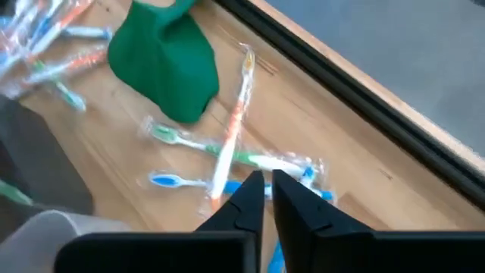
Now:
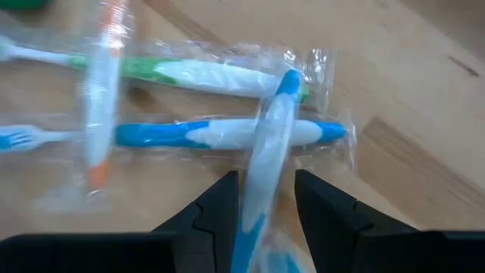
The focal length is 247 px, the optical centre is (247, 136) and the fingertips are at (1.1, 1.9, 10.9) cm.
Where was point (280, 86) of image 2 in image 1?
[305, 172]
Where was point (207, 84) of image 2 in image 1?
[271, 168]
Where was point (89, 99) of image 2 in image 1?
[217, 168]
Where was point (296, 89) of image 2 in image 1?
[312, 175]
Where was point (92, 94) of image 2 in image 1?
[219, 165]
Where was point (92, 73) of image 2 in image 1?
[221, 156]
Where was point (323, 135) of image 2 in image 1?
[322, 196]
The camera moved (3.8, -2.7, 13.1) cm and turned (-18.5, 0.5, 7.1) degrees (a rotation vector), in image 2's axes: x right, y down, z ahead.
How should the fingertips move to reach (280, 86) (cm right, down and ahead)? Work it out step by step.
Match in image 1: (305, 172)
Lens distortion: small
Corrected for the turn = (305, 172) rotated by (18.5, -0.5, -7.1) degrees = (302, 84)
Disparity in x = 302 - 280 = 22 px
Pixels from centre = 302 - 247 = 55 px
Depth = (focal length * move right - pixels from centre * move ahead) / disparity = (247 * 3.8 - 55 * 13.1) / 22 = (938.6 - 720.5) / 22 = 218.1 / 22 = 9.9 cm
Right of the camera = (x - centre x) * depth / focal length = (280 - 247) * 9.9 / 247 = 1.3 cm
Down from the camera = (y - centre y) * depth / focal length = (86 - 136) * 9.9 / 247 = -2.0 cm
From the fingertips = (right, down, depth) - fingertips = (1.3, -2.0, 9.9) - (1.1, 1.9, 10.9) = (0.2, -3.9, -1.0) cm
Would the fingertips close on that exact spot? no
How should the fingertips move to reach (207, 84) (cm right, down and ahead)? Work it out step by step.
Match in image 1: (271, 168)
Lens distortion: small
Corrected for the turn = (271, 168) rotated by (18.5, -0.5, -7.1) degrees = (268, 85)
Disparity in x = 268 - 207 = 61 px
Pixels from centre = 268 - 247 = 21 px
Depth = (focal length * move right - pixels from centre * move ahead) / disparity = (247 * 3.8 - 21 * 13.1) / 61 = (938.6 - 275.1) / 61 = 663.5 / 61 = 10.9 cm
Right of the camera = (x - centre x) * depth / focal length = (207 - 247) * 10.9 / 247 = -1.8 cm
Down from the camera = (y - centre y) * depth / focal length = (84 - 136) * 10.9 / 247 = -2.3 cm
From the fingertips = (right, down, depth) - fingertips = (-1.8, -2.3, 10.9) - (1.1, 1.9, 10.9) = (-2.9, -4.2, 0.0) cm
Would the fingertips close on that exact spot? no
